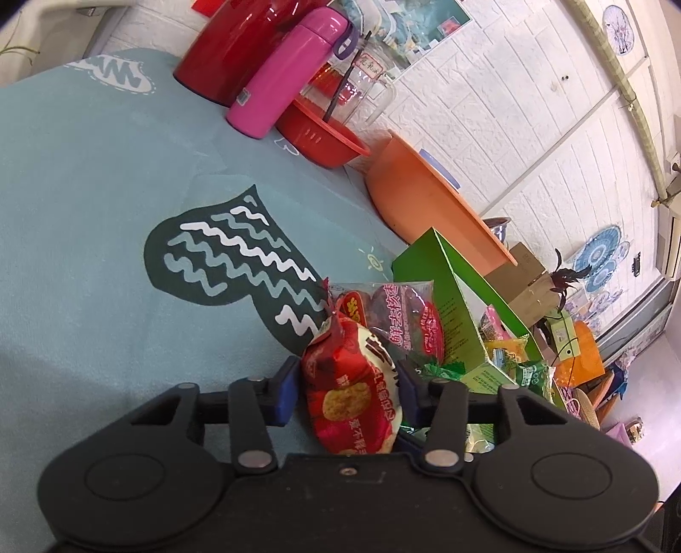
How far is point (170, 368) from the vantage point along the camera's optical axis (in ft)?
0.389

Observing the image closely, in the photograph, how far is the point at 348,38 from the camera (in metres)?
0.280

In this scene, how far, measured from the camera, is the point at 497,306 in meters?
0.427

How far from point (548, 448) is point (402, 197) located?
45.0 cm

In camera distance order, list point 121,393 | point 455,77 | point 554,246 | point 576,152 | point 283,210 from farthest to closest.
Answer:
point 554,246
point 576,152
point 455,77
point 283,210
point 121,393

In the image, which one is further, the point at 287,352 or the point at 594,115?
the point at 594,115

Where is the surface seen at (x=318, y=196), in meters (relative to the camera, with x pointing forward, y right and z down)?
(0.367, -0.037, -0.114)

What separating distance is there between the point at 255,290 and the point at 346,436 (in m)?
0.106

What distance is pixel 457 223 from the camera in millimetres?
465

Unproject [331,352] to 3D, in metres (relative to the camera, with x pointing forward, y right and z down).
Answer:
(0.130, -0.007, 0.025)

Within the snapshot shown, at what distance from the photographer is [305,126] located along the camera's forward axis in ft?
1.341

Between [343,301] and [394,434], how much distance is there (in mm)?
109

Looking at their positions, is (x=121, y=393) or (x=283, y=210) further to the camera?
(x=283, y=210)

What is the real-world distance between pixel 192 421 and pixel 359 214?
393 mm

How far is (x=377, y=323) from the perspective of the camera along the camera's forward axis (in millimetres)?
201

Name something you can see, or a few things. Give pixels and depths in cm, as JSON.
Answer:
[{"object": "green box", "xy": [460, 306], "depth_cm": 24.4}]

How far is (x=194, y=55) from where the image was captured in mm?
307

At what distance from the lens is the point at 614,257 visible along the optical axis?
3.550 ft
